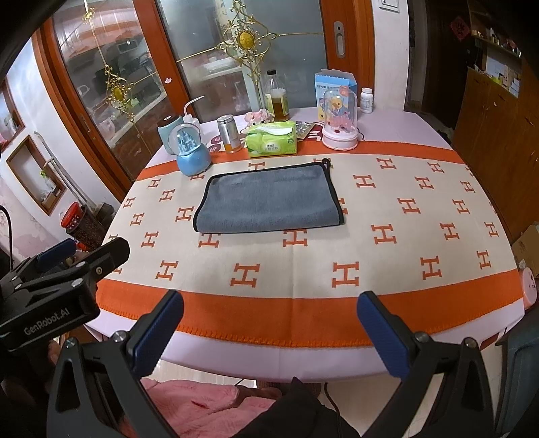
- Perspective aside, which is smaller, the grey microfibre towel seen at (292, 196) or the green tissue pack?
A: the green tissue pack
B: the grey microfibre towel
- A
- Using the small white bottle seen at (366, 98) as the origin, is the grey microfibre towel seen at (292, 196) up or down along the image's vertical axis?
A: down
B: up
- A
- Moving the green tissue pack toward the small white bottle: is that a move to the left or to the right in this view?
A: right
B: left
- A
